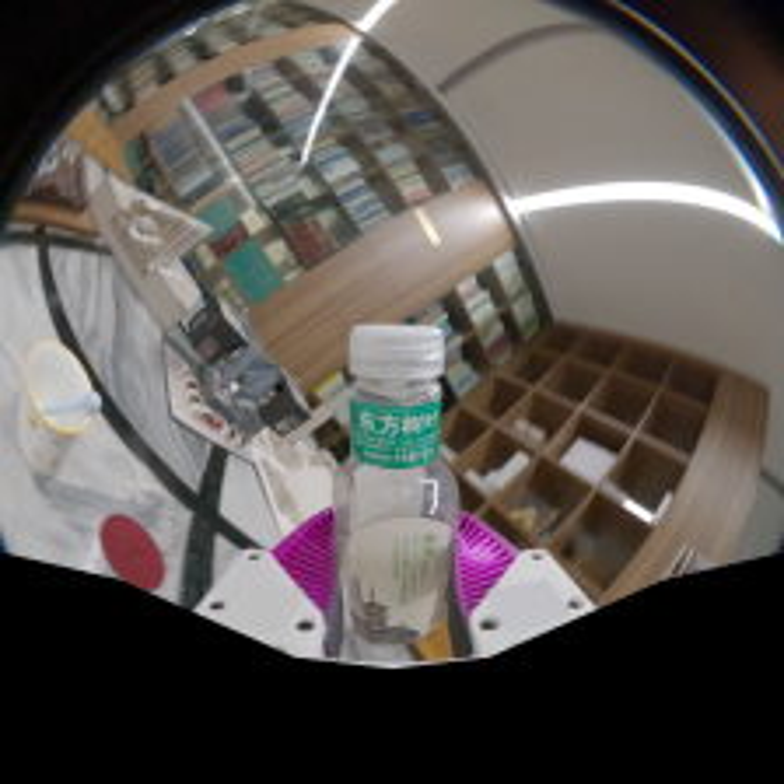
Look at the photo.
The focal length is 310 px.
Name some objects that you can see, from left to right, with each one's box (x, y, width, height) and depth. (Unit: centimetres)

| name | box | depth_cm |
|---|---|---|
| teal book | [196, 196, 42, 46] | 167.5 |
| teal book | [224, 242, 60, 62] | 188.0 |
| wooden cubby shelf | [466, 374, 62, 46] | 292.9 |
| wooden cubby shelf | [497, 458, 95, 88] | 202.0 |
| wooden cubby shelf | [500, 392, 74, 60] | 238.1 |
| wooden cubby shelf | [504, 350, 56, 35] | 294.6 |
| wooden cubby shelf | [542, 360, 60, 42] | 254.8 |
| wooden cubby shelf | [553, 494, 98, 104] | 165.4 |
| wooden cubby shelf | [570, 336, 53, 32] | 262.7 |
| wooden cubby shelf | [588, 374, 66, 53] | 204.3 |

